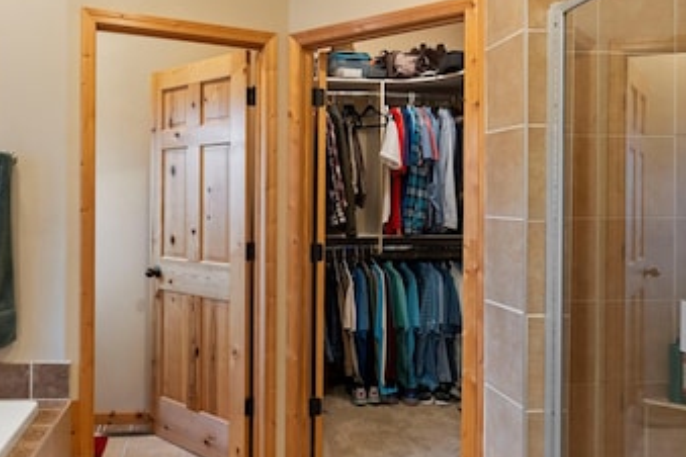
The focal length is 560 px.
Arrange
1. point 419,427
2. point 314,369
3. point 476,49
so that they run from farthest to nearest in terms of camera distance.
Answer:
point 419,427 → point 314,369 → point 476,49

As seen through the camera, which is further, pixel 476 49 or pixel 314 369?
pixel 314 369

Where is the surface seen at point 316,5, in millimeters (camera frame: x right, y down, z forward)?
(-128, -981, 2434)

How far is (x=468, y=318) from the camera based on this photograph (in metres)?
2.13

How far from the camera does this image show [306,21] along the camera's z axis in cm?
245

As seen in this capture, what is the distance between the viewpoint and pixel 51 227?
1995 millimetres

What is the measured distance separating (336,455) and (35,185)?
1.96 m

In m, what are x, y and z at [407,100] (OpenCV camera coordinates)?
(0.41, -0.87, 3.87)

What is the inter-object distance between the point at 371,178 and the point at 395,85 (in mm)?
633

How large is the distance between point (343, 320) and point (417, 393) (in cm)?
76

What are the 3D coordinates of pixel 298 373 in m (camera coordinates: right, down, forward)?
(-0.22, 0.65, 2.54)

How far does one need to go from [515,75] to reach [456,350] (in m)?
2.37

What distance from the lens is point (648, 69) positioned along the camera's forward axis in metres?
1.56

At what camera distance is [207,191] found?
9.03 feet

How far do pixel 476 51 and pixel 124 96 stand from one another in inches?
79.4

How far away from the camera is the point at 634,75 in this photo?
5.27ft

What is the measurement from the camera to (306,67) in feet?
8.25

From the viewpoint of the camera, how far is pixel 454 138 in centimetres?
373

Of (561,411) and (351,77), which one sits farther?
(351,77)

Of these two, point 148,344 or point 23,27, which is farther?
point 148,344

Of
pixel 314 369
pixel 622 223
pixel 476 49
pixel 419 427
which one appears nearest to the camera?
pixel 622 223

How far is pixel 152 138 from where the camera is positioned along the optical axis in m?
3.07

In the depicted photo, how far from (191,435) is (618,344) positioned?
2038 millimetres
